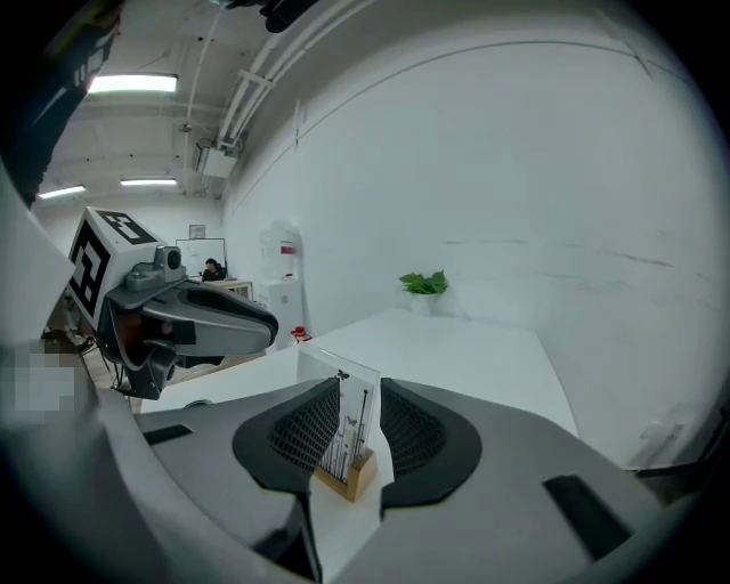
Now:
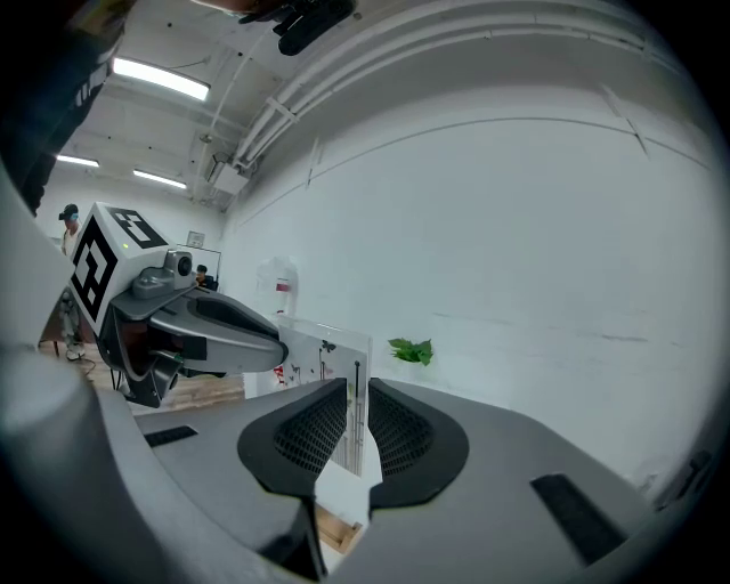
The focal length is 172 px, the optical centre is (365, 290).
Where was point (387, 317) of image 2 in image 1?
[394, 255]
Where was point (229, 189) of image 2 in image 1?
[220, 173]
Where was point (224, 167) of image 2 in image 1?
[209, 152]
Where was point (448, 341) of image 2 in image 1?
[461, 268]
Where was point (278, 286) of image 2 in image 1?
[283, 249]
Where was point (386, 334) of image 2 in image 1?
[395, 274]
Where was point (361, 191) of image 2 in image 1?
[350, 136]
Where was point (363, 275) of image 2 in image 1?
[364, 218]
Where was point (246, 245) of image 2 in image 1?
[247, 223]
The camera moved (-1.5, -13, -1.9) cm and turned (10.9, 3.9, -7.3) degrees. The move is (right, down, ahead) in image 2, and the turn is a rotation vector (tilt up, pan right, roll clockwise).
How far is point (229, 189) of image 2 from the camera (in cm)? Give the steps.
In image 1: (220, 173)
Lens distortion: too large to triangulate
Depth ≈ 253.7 cm
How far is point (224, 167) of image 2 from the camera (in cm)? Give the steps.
In image 1: (209, 152)
Lens distortion: too large to triangulate
Depth ≈ 194.0 cm
